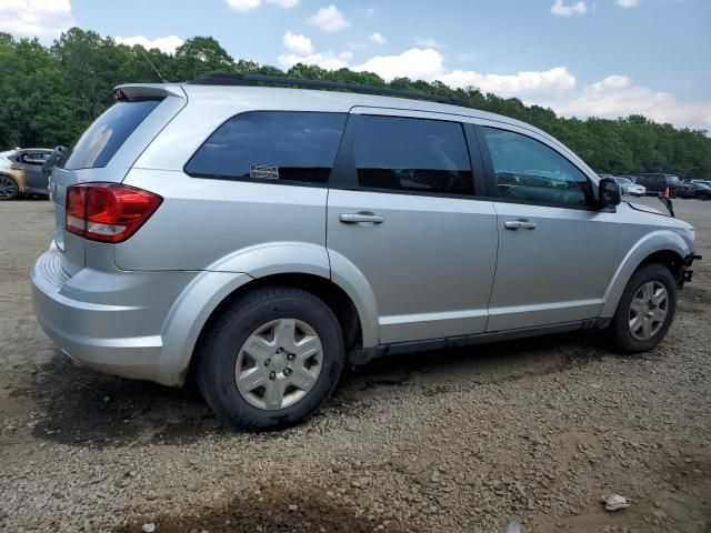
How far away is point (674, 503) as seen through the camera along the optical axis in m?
2.54

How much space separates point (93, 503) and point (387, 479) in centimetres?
128

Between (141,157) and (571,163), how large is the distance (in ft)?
9.65

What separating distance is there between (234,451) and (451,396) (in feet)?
4.70

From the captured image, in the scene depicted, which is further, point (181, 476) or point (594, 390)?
point (594, 390)

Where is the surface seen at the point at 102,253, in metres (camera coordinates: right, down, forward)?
(-1.16, -0.06, 2.57)

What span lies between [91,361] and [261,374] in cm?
80

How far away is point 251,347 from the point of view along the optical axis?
111 inches

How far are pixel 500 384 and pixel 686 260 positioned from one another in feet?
6.96

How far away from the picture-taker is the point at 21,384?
3.46 m

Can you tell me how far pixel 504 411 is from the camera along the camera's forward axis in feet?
11.1

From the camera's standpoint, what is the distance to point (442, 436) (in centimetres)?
303

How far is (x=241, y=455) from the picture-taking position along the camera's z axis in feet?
9.06

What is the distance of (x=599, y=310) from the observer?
166 inches

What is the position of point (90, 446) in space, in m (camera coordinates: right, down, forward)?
(-1.32, 0.90, 2.79)

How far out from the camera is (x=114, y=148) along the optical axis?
109 inches

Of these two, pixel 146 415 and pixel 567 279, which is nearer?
pixel 146 415

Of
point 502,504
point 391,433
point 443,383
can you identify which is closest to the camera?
point 502,504

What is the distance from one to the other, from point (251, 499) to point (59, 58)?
7493cm

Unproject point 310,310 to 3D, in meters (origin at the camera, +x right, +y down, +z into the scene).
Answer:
(-0.24, 0.23, 2.95)

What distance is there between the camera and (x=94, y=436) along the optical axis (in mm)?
2885

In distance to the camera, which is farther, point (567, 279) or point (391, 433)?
point (567, 279)

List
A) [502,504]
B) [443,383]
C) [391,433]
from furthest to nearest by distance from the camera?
[443,383] → [391,433] → [502,504]
